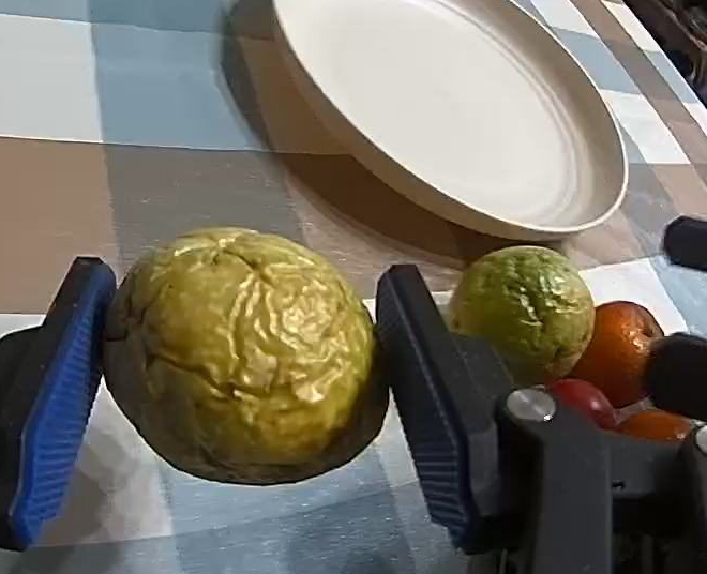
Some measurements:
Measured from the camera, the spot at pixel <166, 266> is 10.6 centimetres away.
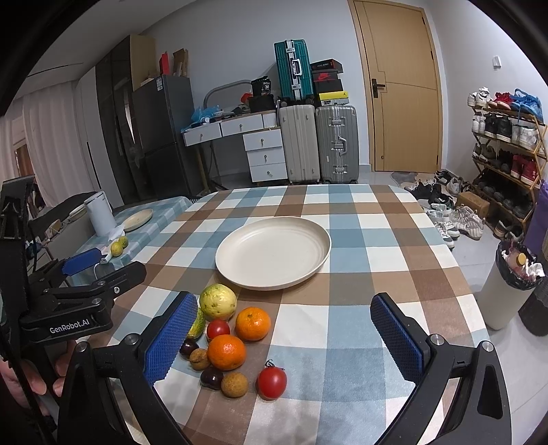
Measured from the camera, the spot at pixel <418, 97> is 157.0 centimetres away.
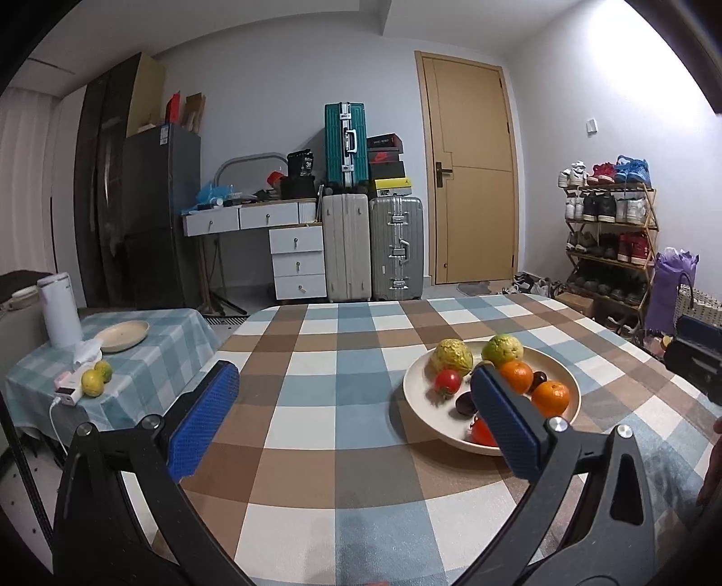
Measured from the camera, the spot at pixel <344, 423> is 24.9 centimetres away.
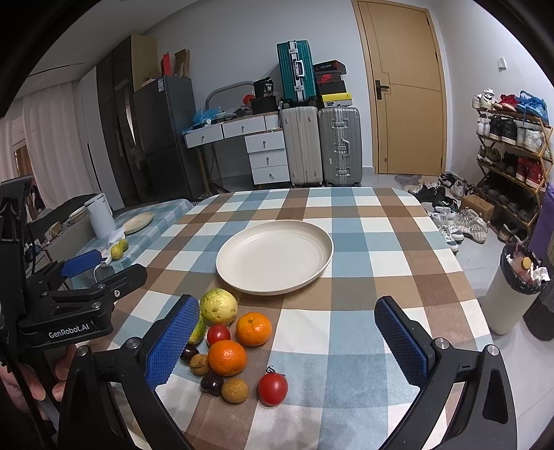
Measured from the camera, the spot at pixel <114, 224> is 90.8 centimetres away.
